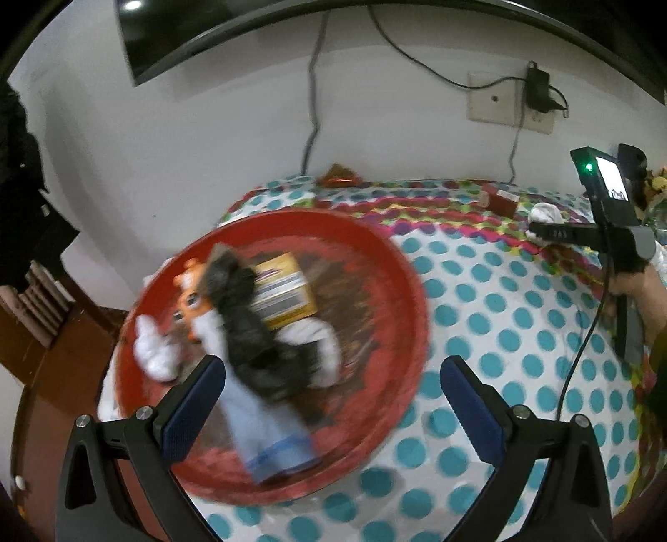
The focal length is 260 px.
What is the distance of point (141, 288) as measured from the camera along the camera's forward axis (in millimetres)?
865

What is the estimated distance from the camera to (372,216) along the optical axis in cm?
35.0

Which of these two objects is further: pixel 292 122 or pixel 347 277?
pixel 292 122

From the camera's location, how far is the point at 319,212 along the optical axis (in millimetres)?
310

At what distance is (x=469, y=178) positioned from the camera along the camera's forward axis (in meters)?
0.389

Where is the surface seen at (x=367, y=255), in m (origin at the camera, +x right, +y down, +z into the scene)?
(0.041, -0.031, 0.290)

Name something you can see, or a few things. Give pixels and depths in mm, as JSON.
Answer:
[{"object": "orange toy", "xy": [188, 292], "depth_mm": 241}, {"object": "round red tray", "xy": [400, 267], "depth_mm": 231}, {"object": "crumpled black bag", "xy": [250, 334], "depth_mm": 154}, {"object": "white sock", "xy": [325, 346], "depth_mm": 188}, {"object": "pale blue sock", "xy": [267, 430], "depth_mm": 145}, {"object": "yellow box", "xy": [288, 288], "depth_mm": 208}]

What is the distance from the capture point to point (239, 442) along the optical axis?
15.5cm

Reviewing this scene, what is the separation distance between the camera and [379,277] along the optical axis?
0.271 m

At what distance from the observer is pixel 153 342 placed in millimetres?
214

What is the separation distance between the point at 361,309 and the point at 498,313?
0.139 meters

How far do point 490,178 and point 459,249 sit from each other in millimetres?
225

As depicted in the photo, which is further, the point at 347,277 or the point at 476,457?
the point at 347,277

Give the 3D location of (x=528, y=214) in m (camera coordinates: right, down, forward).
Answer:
(0.309, -0.109, 0.306)

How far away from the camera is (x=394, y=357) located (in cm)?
20.7

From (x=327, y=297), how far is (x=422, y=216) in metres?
0.185

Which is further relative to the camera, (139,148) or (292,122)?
(139,148)

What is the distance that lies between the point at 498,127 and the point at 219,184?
1.801 ft
